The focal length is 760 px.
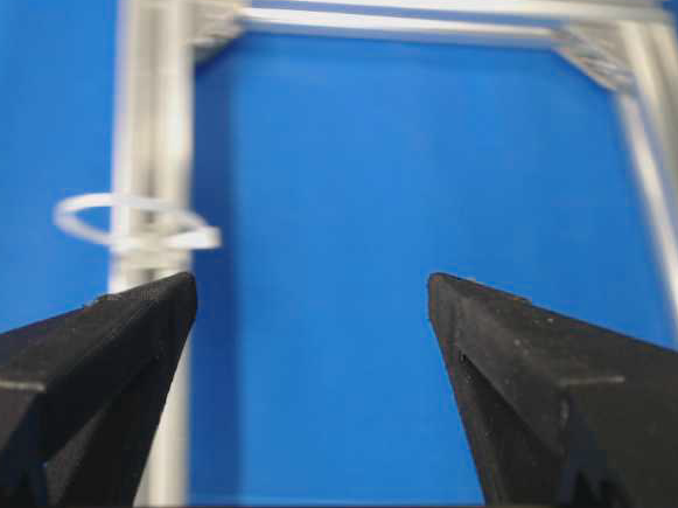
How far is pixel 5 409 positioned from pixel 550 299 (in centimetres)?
32.2

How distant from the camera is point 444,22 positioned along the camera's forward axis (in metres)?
0.416

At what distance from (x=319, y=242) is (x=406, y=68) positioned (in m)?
0.119

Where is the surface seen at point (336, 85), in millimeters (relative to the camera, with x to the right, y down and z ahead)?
(-1, -89, 402)

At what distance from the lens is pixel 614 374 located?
93mm

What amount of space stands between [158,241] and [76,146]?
0.271 ft

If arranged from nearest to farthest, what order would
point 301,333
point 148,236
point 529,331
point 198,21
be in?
point 529,331 → point 148,236 → point 301,333 → point 198,21

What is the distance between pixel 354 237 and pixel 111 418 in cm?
24.9

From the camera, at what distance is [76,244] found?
340 mm

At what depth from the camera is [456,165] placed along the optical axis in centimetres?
39.5

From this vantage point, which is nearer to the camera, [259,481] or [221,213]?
[259,481]

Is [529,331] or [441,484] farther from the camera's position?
[441,484]

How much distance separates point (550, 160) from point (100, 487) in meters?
0.338

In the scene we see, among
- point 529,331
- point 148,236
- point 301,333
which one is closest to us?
point 529,331

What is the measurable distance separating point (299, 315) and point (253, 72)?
0.135 m

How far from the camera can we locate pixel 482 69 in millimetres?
424

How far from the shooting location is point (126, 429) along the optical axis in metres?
0.124

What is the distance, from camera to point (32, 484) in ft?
0.285

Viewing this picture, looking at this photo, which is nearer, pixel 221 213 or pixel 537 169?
pixel 221 213

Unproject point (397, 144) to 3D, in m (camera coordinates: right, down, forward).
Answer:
(0.030, -0.057, 0.394)

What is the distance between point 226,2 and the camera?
0.387 m

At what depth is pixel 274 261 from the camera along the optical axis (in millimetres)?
355

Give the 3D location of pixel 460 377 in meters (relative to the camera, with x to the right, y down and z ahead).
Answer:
(0.022, 0.022, 0.138)
